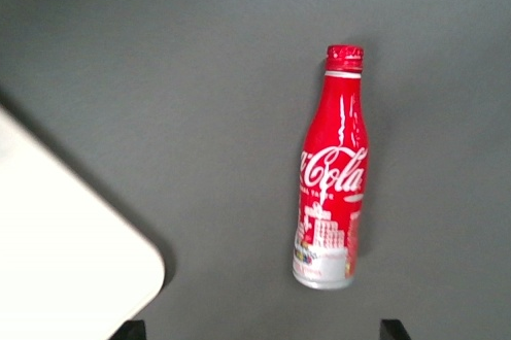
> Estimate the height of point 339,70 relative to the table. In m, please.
0.041 metres
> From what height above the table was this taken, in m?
0.335 metres
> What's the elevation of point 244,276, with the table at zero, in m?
0.000 metres
